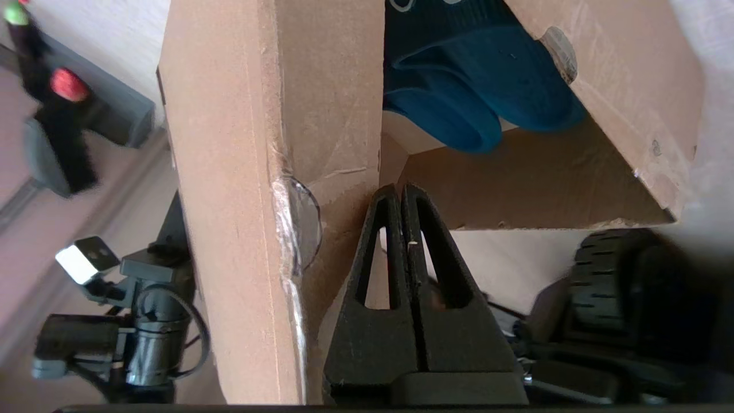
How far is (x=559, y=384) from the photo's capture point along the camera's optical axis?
0.382 m

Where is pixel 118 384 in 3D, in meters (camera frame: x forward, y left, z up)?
(0.393, 0.270, -0.192)

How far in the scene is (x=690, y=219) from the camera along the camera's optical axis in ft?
1.386

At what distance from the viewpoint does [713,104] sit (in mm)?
312

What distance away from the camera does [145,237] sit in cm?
86.6

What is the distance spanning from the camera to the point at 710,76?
0.293 metres

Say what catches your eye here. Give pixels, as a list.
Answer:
- navy-blue shoes (476, 86)

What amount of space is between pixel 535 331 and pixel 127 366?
47.9cm

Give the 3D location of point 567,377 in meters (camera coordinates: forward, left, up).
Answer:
(0.381, -0.206, -0.177)

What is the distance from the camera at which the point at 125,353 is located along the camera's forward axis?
1.296 ft

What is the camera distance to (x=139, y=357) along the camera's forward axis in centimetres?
39.2

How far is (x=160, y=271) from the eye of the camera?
391 mm
